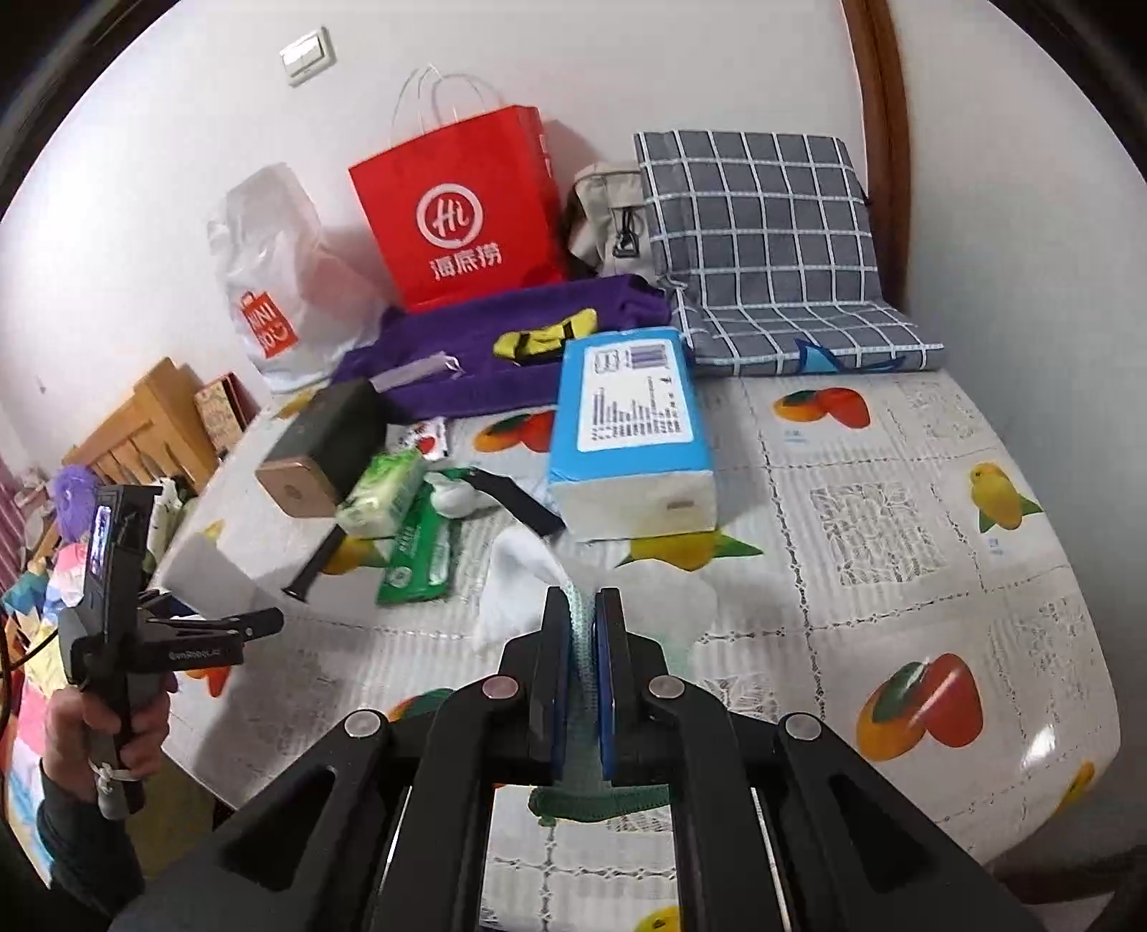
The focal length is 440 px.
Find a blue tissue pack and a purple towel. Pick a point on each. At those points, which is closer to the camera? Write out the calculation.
Blue tissue pack: pixel (631, 445), depth ~ 23.8 cm
Purple towel: pixel (487, 317), depth ~ 52.1 cm
Compare the depths: 23.8 < 52.1
Closer to the camera: blue tissue pack
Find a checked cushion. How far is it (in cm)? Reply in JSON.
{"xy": [760, 244], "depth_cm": 39.5}
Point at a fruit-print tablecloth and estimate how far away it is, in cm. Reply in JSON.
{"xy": [897, 538], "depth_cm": 21.9}
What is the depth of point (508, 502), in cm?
29.0
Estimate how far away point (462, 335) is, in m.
0.523
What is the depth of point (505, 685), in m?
0.073
